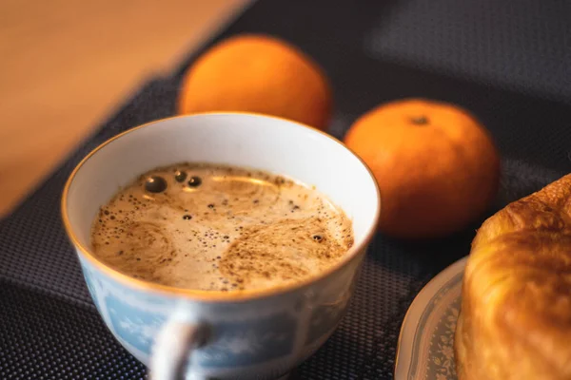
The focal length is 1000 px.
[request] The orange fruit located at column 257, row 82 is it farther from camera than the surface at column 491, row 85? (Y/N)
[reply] N
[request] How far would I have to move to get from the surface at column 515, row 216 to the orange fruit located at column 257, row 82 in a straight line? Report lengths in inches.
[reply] ~5 inches
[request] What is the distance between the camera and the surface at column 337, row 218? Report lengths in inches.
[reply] ~13 inches
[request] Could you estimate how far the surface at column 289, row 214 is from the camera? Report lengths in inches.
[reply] ~13 inches
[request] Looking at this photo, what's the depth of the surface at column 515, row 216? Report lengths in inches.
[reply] ~12 inches
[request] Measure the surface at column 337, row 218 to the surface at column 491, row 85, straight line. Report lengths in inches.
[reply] ~7 inches
